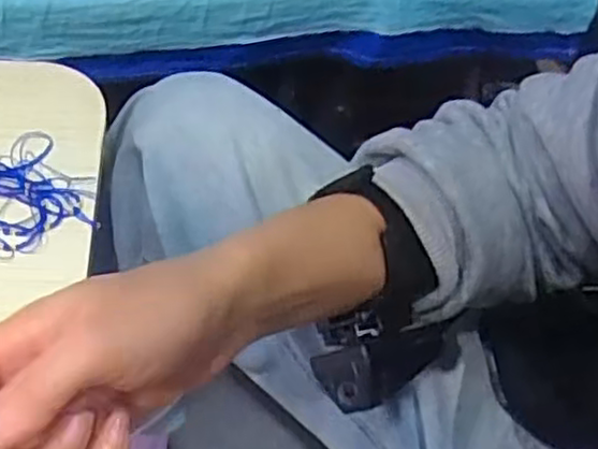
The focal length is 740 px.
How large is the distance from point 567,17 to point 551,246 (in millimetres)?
363

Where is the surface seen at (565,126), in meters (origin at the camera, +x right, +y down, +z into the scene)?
(0.113, -0.045, 0.363)

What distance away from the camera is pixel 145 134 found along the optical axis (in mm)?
494

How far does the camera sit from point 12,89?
1.492 feet

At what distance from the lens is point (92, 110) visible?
45.3 centimetres

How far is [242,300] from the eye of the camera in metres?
0.29

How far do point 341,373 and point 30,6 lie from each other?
408 mm

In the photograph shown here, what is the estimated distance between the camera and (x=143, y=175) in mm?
500

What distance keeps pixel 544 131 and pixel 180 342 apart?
0.21 metres

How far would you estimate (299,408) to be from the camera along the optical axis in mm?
561

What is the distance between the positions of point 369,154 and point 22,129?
0.21 meters

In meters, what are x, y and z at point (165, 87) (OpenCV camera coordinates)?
(-0.094, -0.096, 0.509)

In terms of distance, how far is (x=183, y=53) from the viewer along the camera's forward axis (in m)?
0.65

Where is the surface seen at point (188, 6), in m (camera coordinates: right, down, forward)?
(-0.093, -0.184, 0.612)

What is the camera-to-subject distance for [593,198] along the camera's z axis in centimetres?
36.6

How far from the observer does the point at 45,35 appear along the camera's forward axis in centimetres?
60.1

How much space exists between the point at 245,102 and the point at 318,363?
202 millimetres
